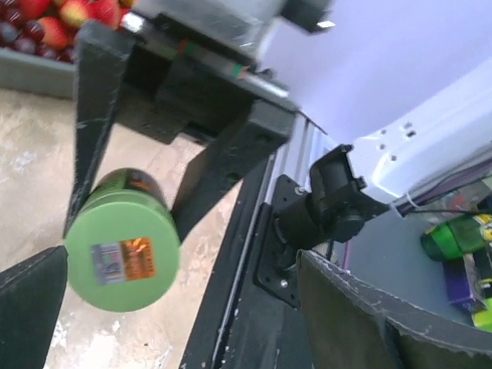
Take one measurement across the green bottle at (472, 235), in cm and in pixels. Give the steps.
Actual size ≈ 6.2 cm
Edges: (465, 215), (478, 249)
Size in pixels = √((478 − 465)² + (249 − 215)²) = 36 px
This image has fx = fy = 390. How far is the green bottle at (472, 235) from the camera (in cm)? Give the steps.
Distance from the camera = focal length × actual size / size in pixels = 390 × 6.2 / 36 = 67.2 cm
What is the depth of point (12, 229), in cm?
33.6
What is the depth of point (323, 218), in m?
0.440
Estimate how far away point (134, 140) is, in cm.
46.9
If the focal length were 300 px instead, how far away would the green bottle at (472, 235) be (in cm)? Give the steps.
Distance from the camera = focal length × actual size / size in pixels = 300 × 6.2 / 36 = 51.7 cm
